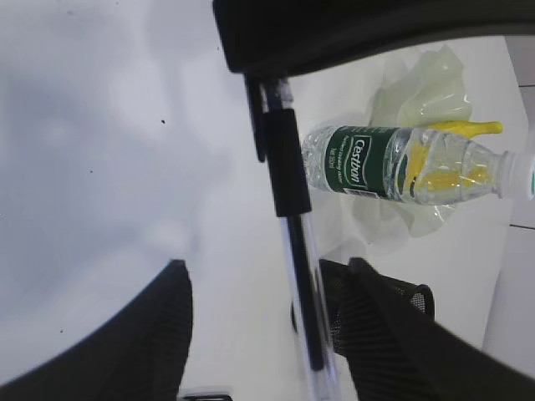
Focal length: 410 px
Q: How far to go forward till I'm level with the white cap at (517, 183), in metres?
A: 0.148 m
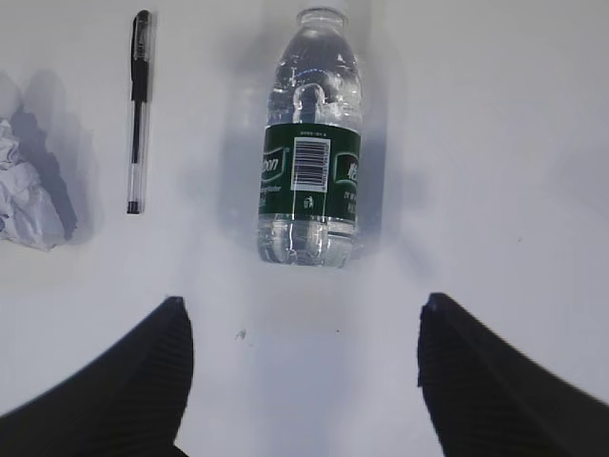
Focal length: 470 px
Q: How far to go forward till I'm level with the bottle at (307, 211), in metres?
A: 0.140 m
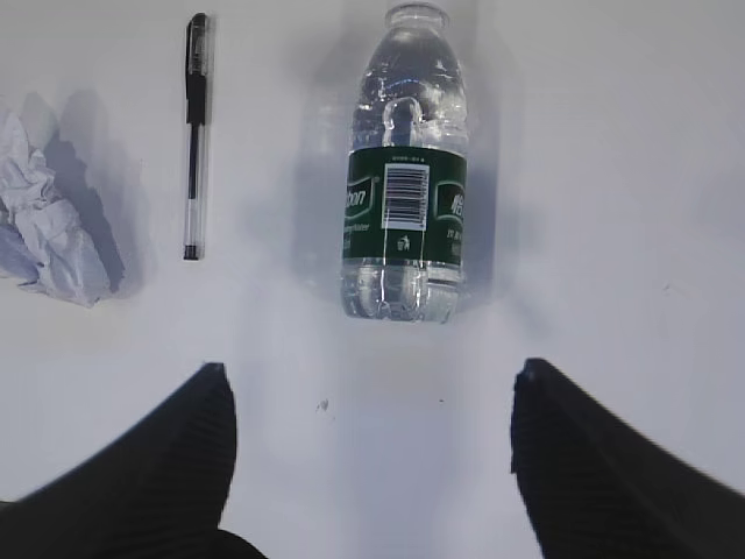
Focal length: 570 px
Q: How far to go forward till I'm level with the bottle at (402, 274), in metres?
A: 0.136 m
